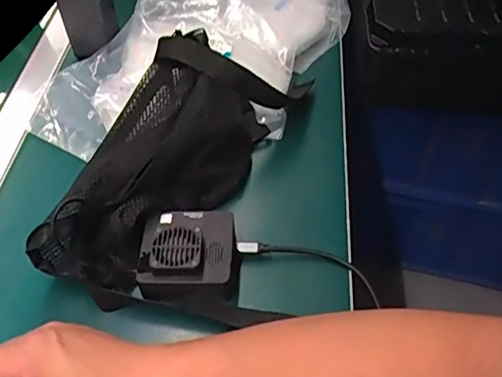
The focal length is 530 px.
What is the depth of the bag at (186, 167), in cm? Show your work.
Edge pixels: (203, 29), (43, 272)
Real size ≈ 26.7 cm
Apparent size = √((203 - 43)² + (272 - 29)²) = 291 px
Distance = focal length · real size / apparent size = 530 · 26.7 / 291 = 48.6 cm
